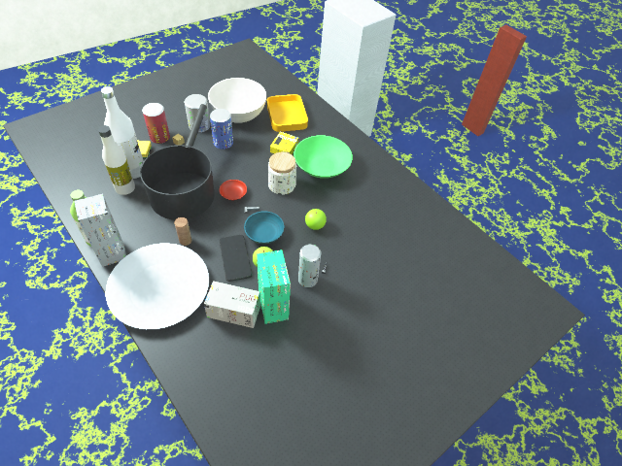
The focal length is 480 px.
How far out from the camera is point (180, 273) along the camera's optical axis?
1295mm

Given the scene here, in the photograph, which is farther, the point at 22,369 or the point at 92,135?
the point at 22,369

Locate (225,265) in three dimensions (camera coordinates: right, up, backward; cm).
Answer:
(-23.3, -8.9, -131.4)

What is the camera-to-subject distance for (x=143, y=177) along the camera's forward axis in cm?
138.3

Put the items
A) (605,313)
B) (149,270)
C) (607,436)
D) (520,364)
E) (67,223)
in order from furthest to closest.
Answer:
1. (605,313)
2. (607,436)
3. (67,223)
4. (149,270)
5. (520,364)

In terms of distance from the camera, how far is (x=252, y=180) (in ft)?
5.002

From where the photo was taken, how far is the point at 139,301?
1236 mm

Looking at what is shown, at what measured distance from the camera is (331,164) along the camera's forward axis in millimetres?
1583

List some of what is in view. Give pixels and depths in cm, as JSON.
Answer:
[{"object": "box", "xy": [232, 304], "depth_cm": 117.1}, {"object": "can", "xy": [309, 265], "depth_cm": 120.6}, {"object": "bowl", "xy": [238, 98], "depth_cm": 174.3}, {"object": "phone", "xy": [235, 257], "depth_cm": 133.1}]

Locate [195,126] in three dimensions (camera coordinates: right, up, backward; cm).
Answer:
(-35.3, 32.6, -147.1)

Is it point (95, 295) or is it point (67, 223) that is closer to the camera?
point (67, 223)

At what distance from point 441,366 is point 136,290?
0.801m

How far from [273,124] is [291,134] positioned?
6.9 centimetres

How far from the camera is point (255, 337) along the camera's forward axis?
3.935 ft

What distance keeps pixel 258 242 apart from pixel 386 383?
0.508m

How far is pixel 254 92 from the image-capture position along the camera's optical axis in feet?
5.667

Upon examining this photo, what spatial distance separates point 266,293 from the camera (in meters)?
1.104

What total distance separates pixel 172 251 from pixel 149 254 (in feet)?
0.204
